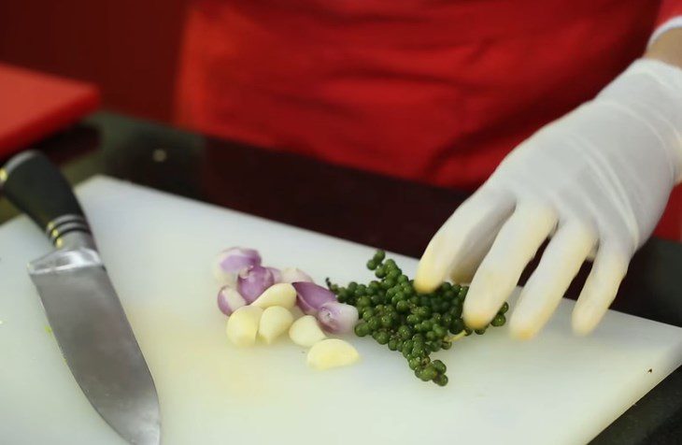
I need to know which is nearer the camera, the spot at pixel [395, 48] or the peeled garlic clove seen at [332, 354]. the peeled garlic clove seen at [332, 354]
camera to the spot at pixel [623, 248] distance pls 30.4 inches
Quick check: how far is the green peppercorn cluster seen at [409, 316] from the peeled garlic clove seen at [332, 354]? 1.8 inches
Distance of the green peppercorn cluster seen at [409, 316] from the lens? 29.5 inches
Report the depth value at the spot at pixel [635, 222]. 31.1 inches
